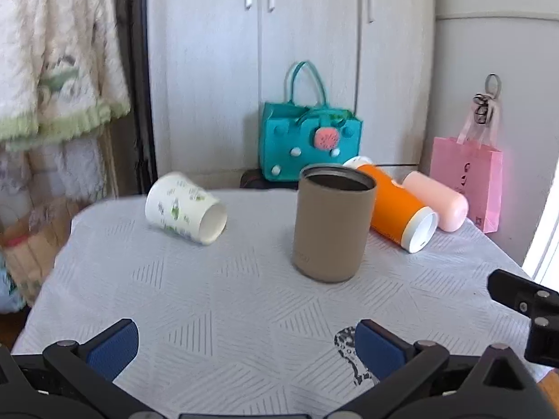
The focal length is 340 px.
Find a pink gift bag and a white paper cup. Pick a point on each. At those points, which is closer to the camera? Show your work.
Pink gift bag: pixel (466, 164), depth ≈ 89.4 cm
White paper cup: pixel (179, 207), depth ≈ 37.3 cm
Comparison: 37.3 < 89.4
Closer to the camera: white paper cup
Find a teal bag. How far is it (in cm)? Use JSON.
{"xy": [297, 138], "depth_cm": 89.8}
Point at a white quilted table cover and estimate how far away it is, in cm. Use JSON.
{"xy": [242, 334], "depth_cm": 27.3}
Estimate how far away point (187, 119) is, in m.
1.002
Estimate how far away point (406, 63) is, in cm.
101.2
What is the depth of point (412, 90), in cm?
107.3
